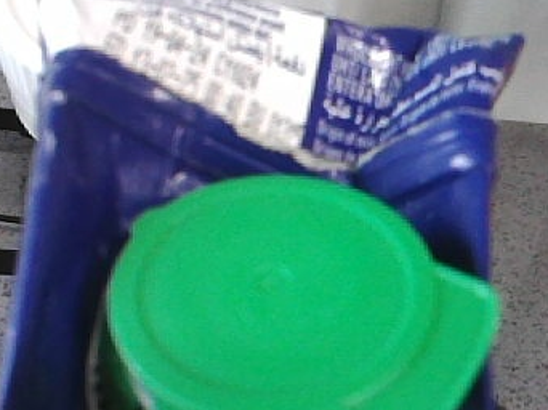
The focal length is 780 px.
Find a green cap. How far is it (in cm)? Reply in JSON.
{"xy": [289, 319], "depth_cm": 7.0}
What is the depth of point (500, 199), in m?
0.46
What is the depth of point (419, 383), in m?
0.07
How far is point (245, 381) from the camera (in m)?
0.07
